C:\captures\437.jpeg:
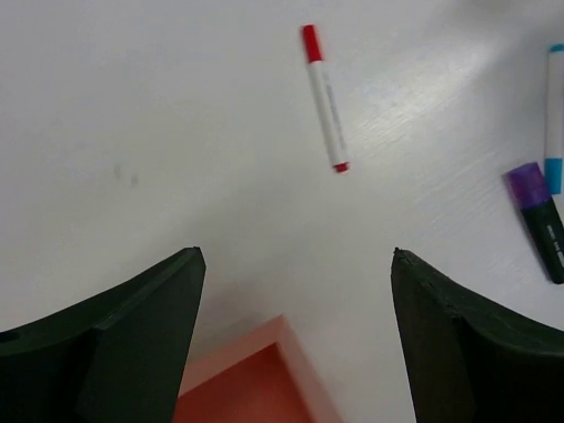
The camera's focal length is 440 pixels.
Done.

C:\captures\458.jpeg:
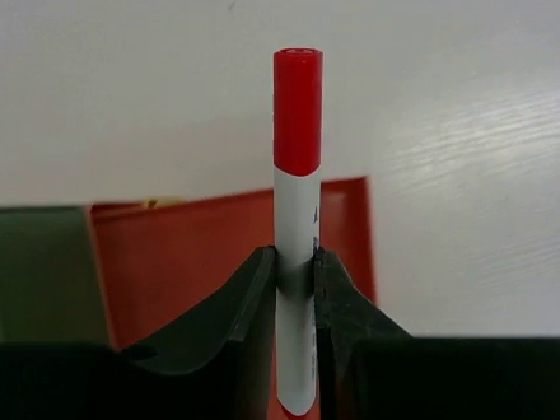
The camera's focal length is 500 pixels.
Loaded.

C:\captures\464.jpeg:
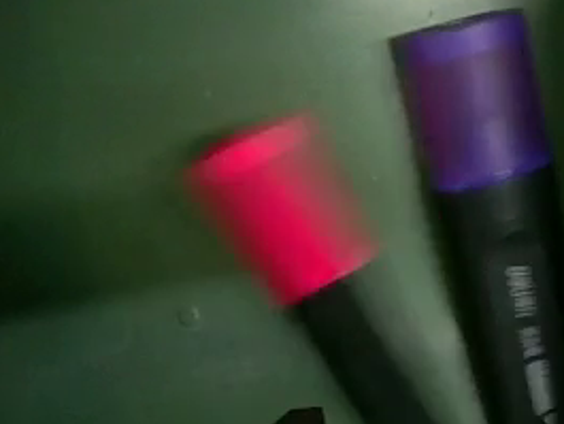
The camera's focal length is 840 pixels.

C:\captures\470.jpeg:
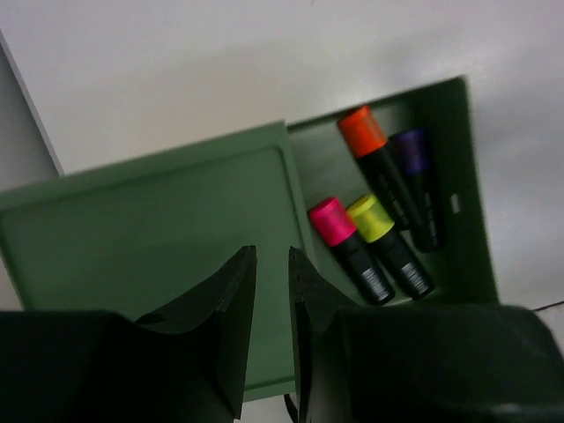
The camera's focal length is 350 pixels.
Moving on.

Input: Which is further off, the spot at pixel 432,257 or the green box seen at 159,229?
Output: The spot at pixel 432,257
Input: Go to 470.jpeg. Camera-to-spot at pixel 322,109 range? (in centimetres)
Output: Approx. 41.7 centimetres
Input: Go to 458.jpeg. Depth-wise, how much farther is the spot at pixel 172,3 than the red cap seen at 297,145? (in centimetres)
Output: Approx. 25.9 centimetres
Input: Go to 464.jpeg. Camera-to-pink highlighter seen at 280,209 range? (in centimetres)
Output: Approx. 18.2 centimetres
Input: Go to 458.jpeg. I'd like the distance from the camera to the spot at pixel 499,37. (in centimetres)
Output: Approx. 35.4 centimetres
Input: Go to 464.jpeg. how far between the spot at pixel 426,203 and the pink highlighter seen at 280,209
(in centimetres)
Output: Approx. 3.3 centimetres
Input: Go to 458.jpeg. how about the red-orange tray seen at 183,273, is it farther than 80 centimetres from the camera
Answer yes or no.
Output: No
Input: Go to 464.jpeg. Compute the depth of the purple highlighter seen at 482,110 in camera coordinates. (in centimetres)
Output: Approx. 17.1 centimetres
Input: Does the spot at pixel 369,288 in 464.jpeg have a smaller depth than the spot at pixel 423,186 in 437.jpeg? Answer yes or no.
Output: Yes
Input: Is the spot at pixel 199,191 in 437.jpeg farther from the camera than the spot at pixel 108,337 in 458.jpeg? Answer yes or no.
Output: Yes
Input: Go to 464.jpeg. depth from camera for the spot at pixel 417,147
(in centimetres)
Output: Approx. 18.3 centimetres
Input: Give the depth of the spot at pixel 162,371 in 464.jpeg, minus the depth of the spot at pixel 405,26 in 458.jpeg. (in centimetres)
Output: -16.5 centimetres
